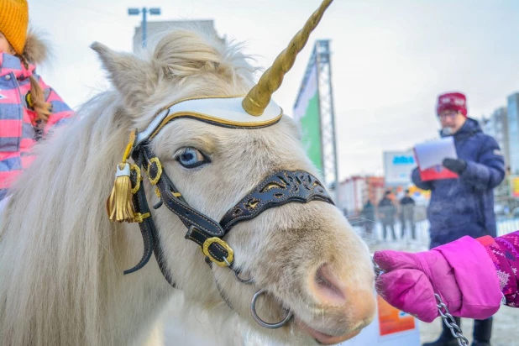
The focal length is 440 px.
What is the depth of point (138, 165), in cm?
62.9
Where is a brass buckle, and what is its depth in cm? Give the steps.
Position in the image: (223, 245)
Opposite edges: (205, 241), (232, 262)
Size in the image = sqrt((232 - 205)**2 + (262 - 241)**2) = 34 px
True size ~ 4.2 cm
Depth = focal length * true size / size in the image = 440 * 4.2 / 34 = 54.4 cm
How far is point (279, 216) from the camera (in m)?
0.52
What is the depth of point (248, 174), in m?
0.55
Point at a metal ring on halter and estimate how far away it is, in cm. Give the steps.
Position in the image: (262, 321)
Opposite edges: (250, 301), (282, 326)
Size in the image = sqrt((282 - 250)**2 + (326 - 301)**2) = 41 px
True size ~ 4.8 cm
Depth = focal length * true size / size in the image = 440 * 4.8 / 41 = 51.5 cm
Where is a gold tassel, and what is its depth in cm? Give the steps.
Position in the image: (122, 190)
Opposite edges: (118, 221), (133, 131)
Size in the image = sqrt((133 - 118)**2 + (221 - 131)**2) = 91 px
True size ~ 12.4 cm
Depth = focal length * true size / size in the image = 440 * 12.4 / 91 = 60.0 cm
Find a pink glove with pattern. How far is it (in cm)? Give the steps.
Position in the image: (442, 279)
Opposite edges: (379, 277), (498, 284)
Size in the image = sqrt((498 - 379)**2 + (284 - 277)**2) = 119 px
True size ~ 17.4 cm
Depth = focal length * true size / size in the image = 440 * 17.4 / 119 = 64.3 cm
